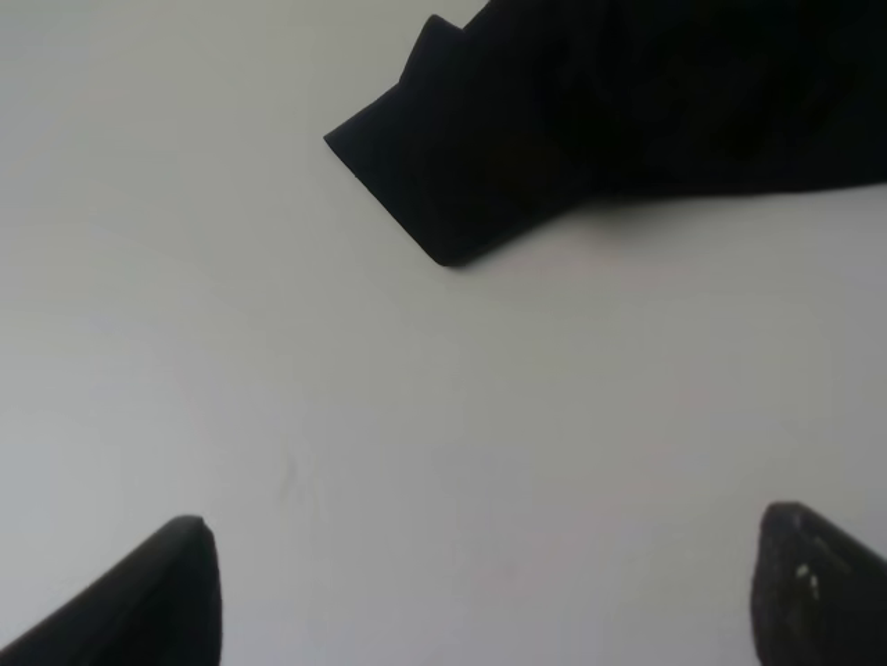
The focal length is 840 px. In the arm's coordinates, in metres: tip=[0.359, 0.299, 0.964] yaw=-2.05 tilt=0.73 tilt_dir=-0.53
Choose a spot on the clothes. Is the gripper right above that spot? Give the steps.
Clothes: pixel (458, 167)
Where the gripper would land: (431, 598)
Offset right in the picture: about 0.013 m
Offset up in the picture: about 0.202 m
Picture right, in the arm's axes = (cos(yaw), sin(yaw)) = (cos(-2.05), sin(-2.05)) = (-0.461, -0.887)
Picture up, in the arm's axes = (-sin(yaw), cos(yaw)) = (0.887, -0.461)
Move = offset right * picture right + offset up * picture up = 0.013 * (-0.461, -0.887) + 0.202 * (0.887, -0.461) = (0.173, -0.105) m
Goal = tip + move = (0.359, 0.299) + (0.173, -0.105) = (0.532, 0.194) m
Length of the move = sqrt(0.173^2 + (-0.105)^2) = 0.202 m
Lined up (within 0.02 m)? 0.202 >= 0.02, so no
